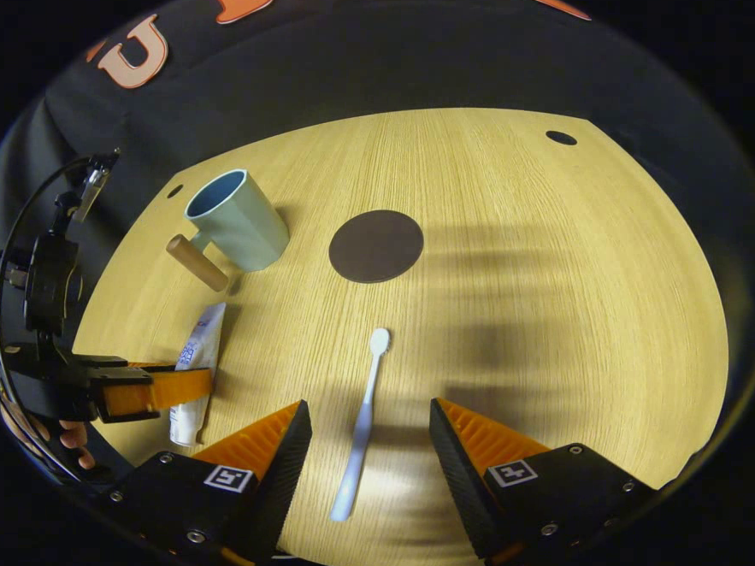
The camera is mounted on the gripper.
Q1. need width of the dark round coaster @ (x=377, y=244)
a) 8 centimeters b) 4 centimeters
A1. a) 8 centimeters

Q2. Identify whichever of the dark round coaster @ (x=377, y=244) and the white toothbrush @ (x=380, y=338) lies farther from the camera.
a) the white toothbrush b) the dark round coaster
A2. b) the dark round coaster

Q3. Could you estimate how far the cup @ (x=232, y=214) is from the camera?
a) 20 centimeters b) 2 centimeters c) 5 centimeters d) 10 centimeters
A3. a) 20 centimeters

